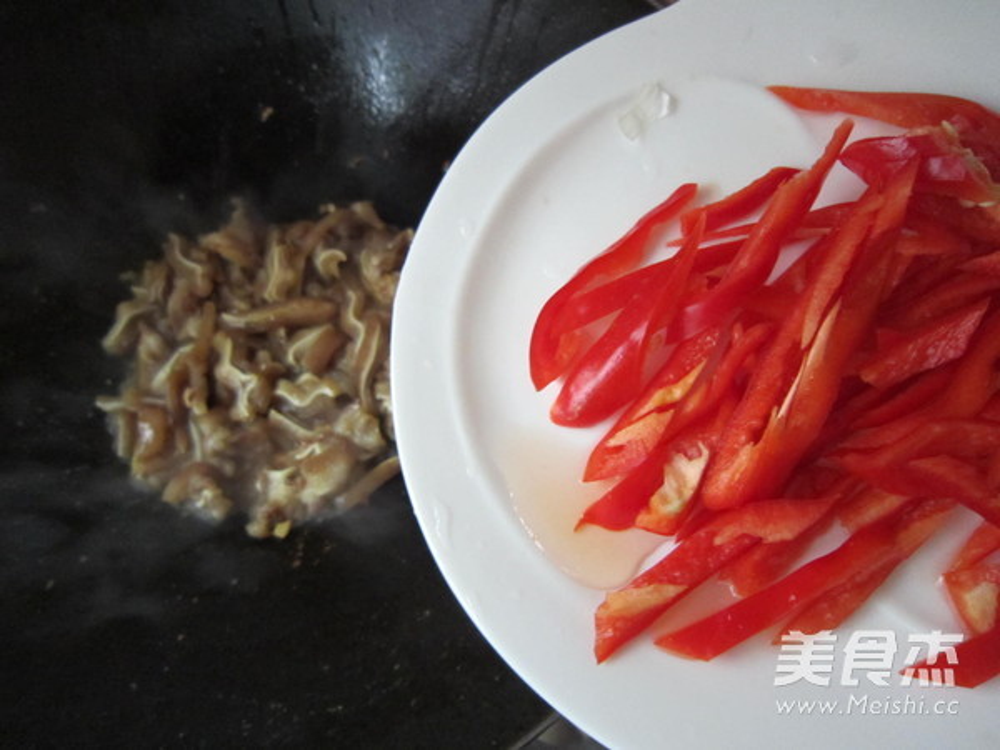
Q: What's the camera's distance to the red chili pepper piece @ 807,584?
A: 31.8 cm
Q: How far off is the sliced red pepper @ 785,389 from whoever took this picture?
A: 31.3 cm
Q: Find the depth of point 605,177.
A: 36.3 cm
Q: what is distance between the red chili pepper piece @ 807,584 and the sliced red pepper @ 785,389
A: 4.9 cm
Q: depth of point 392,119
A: 44.6 cm
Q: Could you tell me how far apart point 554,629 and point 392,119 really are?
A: 20.0 cm
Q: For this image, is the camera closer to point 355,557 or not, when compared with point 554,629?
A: No
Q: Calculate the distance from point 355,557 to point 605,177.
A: 15.2 cm
